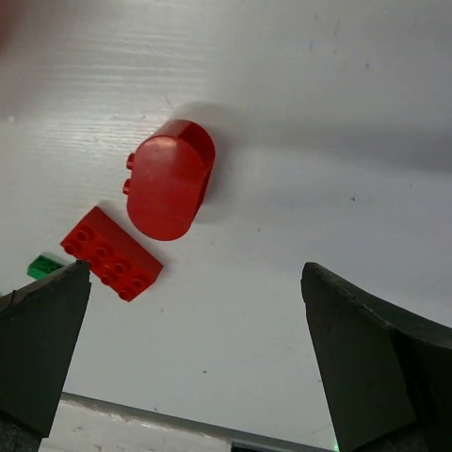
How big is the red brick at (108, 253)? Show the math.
Physical size ≈ 6.2 cm
Opposite edges: (77, 225), (147, 288)
Apparent size = √((147 - 77)² + (288 - 225)²) = 94 px
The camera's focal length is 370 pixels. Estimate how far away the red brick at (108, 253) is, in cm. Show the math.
Depth = focal length · physical size / apparent size = 370 · 6.2 / 94 = 24.4 cm
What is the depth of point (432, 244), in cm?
21.4
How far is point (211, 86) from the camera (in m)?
0.197
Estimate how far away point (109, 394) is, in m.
0.361
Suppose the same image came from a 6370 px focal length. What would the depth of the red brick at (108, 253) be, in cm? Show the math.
Depth = focal length · physical size / apparent size = 6370 · 6.2 / 94 = 420.1 cm
